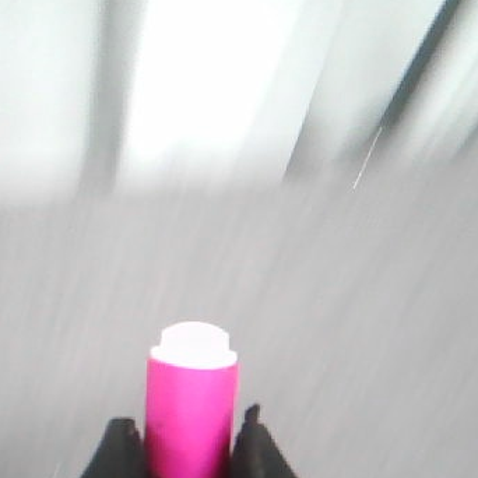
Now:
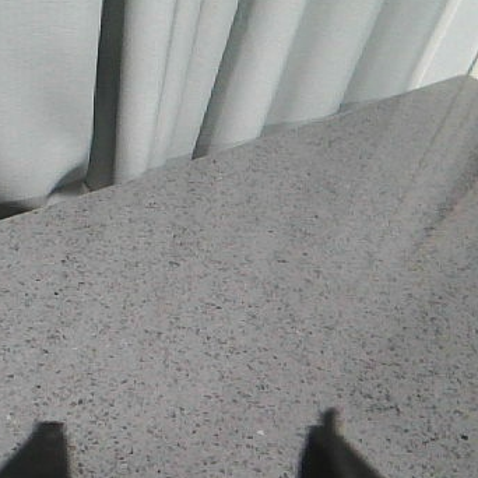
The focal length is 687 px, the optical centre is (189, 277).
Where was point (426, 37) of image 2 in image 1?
out of view
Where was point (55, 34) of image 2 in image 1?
[405, 10]
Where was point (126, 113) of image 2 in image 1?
[433, 83]
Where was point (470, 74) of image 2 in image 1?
out of view
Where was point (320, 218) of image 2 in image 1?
out of view
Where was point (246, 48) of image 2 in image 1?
out of view
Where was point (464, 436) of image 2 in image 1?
out of view
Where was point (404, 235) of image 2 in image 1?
out of view
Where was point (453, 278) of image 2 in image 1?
out of view
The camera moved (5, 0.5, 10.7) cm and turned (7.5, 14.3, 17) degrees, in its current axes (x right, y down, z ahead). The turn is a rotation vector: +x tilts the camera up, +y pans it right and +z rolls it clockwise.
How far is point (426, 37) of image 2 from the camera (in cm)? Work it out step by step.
Same point in image 1: out of view, so can't triangulate
Depth by eye ≈ 66.6 cm
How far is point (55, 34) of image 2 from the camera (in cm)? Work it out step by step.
Same point in image 1: (405, 10)
Lens distortion: small
Corrected for the turn = (405, 10) rotated by (-7.5, -14.3, -17) degrees = (157, 92)
Parallax in x = 157 - 55 = 102 px
Pixels from centre = 157 - 189 = -32 px
Depth = (focal length * move right - pixels from centre * move ahead) / parallax = (687 * 5 - (-32) * 10.7) / 102 = (3435 - (-342.4)) / 102 = 3777.4 / 102 = 37.0 cm
